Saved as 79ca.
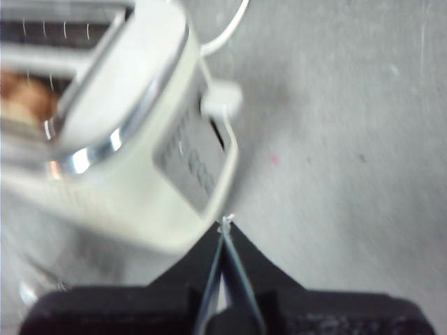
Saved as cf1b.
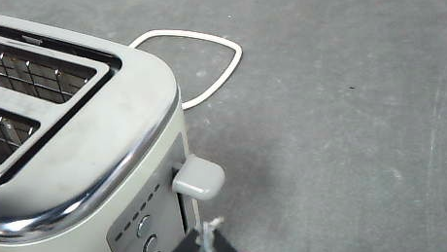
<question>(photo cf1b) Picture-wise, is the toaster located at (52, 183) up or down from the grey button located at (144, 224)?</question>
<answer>up</answer>
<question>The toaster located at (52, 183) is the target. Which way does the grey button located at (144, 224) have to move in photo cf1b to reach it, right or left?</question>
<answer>left</answer>
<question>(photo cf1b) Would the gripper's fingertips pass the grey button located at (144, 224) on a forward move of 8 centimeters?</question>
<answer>no</answer>
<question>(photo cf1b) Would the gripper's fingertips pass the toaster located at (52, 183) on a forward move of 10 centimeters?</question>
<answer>yes</answer>
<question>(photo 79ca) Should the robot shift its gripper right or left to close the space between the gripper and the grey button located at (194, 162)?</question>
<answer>left</answer>
